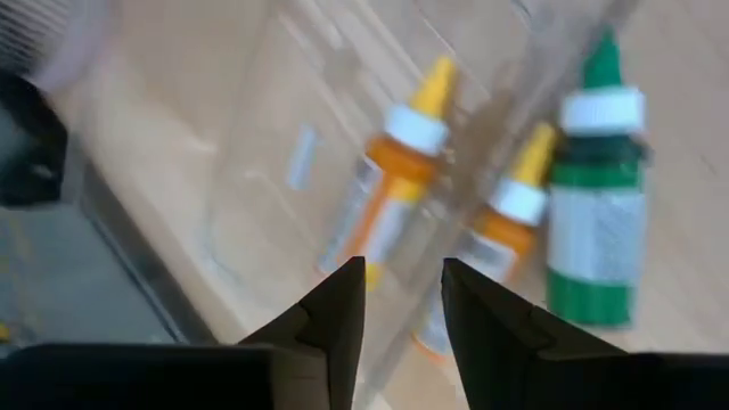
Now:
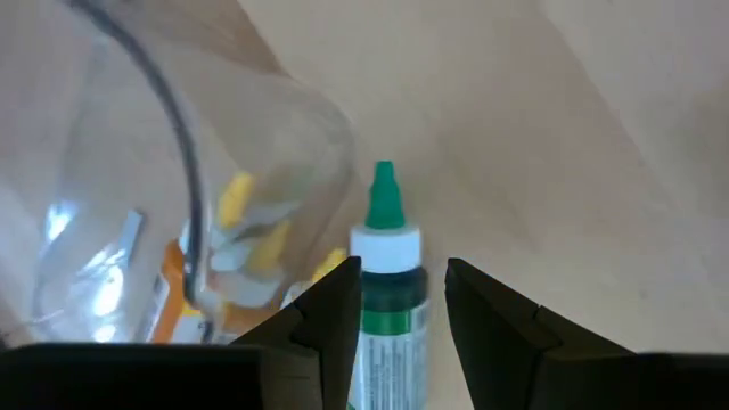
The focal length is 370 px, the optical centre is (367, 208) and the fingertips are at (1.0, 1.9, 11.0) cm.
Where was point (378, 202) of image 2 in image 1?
[596, 64]
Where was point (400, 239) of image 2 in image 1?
[615, 98]
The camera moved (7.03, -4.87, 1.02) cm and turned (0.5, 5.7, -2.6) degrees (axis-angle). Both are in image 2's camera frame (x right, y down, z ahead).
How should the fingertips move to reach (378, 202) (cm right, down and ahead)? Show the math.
Match in image 1: (596, 64)
Lens distortion: small
Corrected for the turn = (596, 64) rotated by (-0.5, -5.7, 2.6) degrees = (553, 84)
Disparity in x = 553 - 378 = 175 px
Pixels from centre = 553 - 367 = 186 px
Depth = (focal length * move right - pixels from centre * move ahead) / disparity = (370 * 7.03 - 186 * 1.02) / 175 = (2601.1 - 189.72) / 175 = 2411.38 / 175 = 13.8 cm
Right of the camera = (x - centre x) * depth / focal length = (378 - 367) * 13.8 / 370 = 0.4 cm
Down from the camera = (y - centre y) * depth / focal length = (202 - 208) * 13.8 / 370 = -0.2 cm
Offset = (right, down, depth) - fingertips = (0.4, -0.2, 13.8) - (1.0, 1.9, 11.0) = (-0.6, -2.1, 2.8) cm
Is that point where the fingertips would close? no
